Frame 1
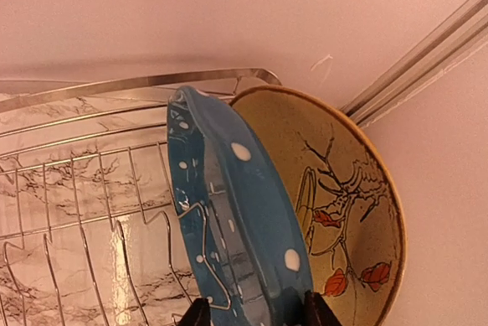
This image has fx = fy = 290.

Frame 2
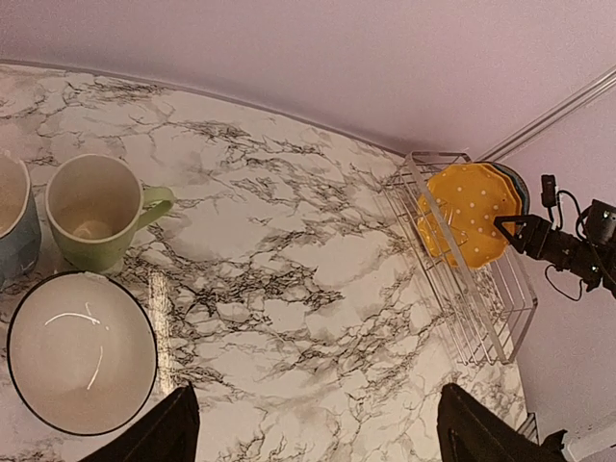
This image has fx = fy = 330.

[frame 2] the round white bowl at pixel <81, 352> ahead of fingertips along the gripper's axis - 3.8 inches
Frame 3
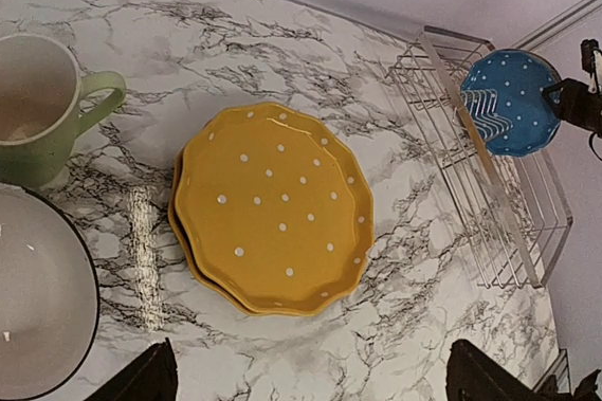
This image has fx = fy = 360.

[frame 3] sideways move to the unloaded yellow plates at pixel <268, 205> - 1.4 inches left
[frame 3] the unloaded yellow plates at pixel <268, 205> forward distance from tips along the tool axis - 8.3 inches
